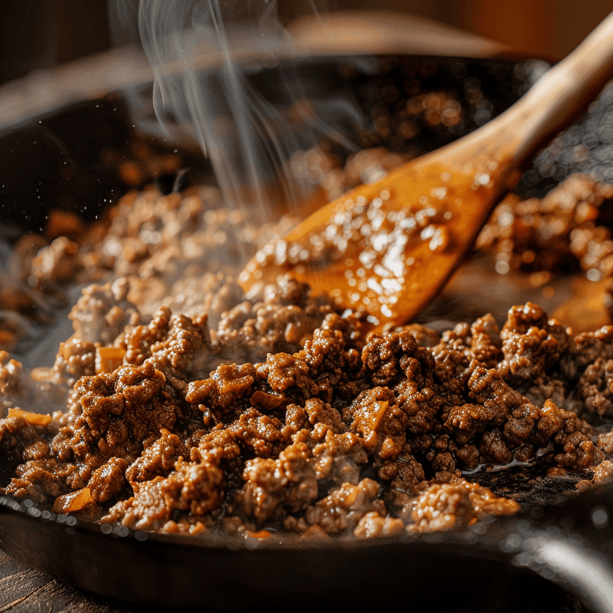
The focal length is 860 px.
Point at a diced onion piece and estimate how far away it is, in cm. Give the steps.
Location: (30, 416)
Opposite edges: (8, 411), (49, 421)
Apparent size = √((49 − 8)² + (421 − 411)²) = 42 px
True size ≈ 1.6 cm
Distance = focal length × true size ÷ apparent size = 860 × 1.6 ÷ 42 = 32.8 cm
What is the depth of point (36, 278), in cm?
42.5
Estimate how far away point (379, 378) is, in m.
0.330
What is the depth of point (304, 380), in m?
0.320
